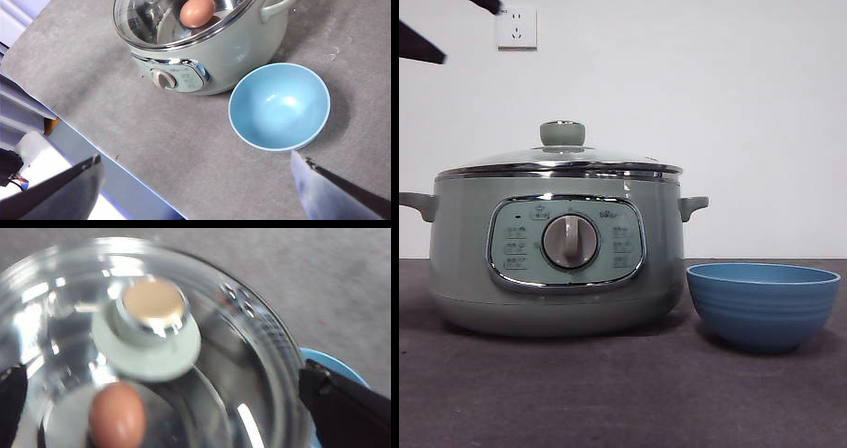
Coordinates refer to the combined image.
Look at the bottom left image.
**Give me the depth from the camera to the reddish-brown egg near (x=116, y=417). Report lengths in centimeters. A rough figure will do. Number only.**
31

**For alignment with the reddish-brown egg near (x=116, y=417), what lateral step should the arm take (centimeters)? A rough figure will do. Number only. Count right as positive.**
-4

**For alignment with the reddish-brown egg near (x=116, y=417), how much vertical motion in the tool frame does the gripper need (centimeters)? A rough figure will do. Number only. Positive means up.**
-12

